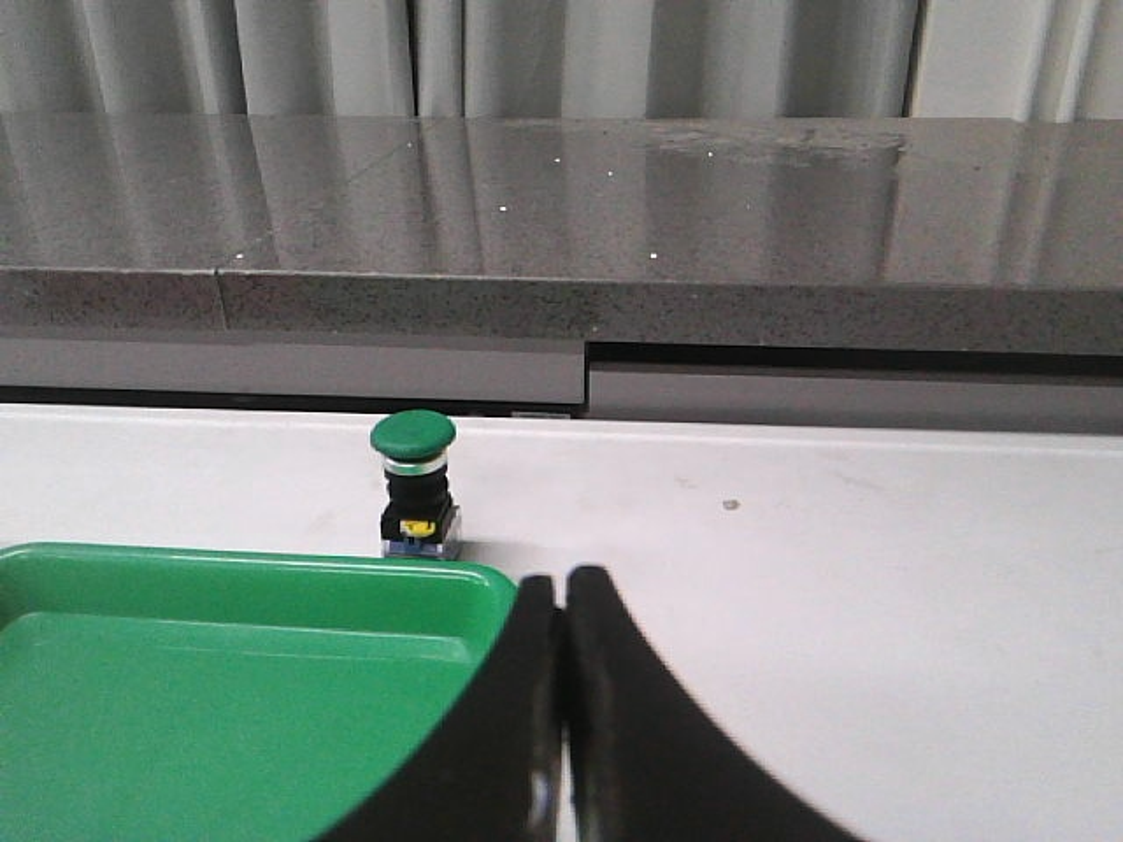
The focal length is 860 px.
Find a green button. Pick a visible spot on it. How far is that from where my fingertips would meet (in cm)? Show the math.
Where the fingertips would meet: pixel (578, 637), depth ≈ 11.7 cm
Green button: pixel (414, 434), depth ≈ 38.6 cm
Forward = object depth − fingertip depth = 38.6 − 11.7 = 26.9 cm
Right of the fingertips ≈ -6.6 cm
Down from the fingertips ≈ -1.7 cm
Distance = √(forward² + right² + down²) = √(26.9² + (-6.6)² + (-1.7)²) = 27.7 cm
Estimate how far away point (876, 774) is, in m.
0.316
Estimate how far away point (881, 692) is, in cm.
35.1
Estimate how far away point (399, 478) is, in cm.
38.5
